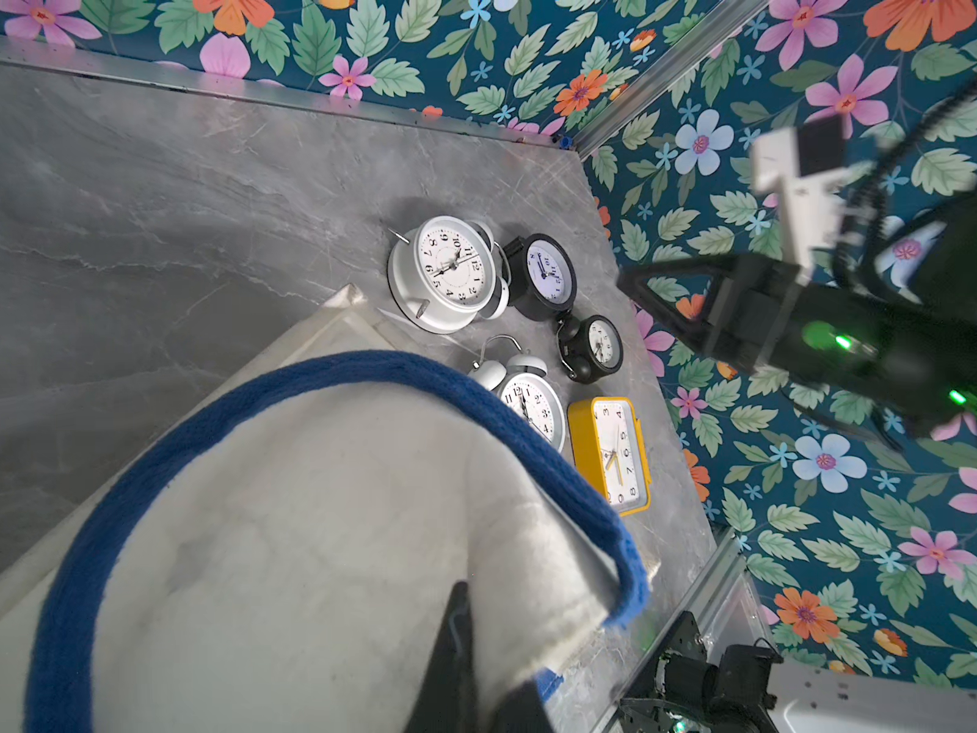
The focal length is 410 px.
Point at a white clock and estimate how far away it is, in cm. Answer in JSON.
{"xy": [446, 283], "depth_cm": 43.6}
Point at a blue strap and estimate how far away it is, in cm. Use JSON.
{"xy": [68, 619], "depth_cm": 10.9}
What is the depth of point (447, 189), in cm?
52.9
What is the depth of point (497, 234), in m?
0.567
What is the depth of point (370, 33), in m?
0.420
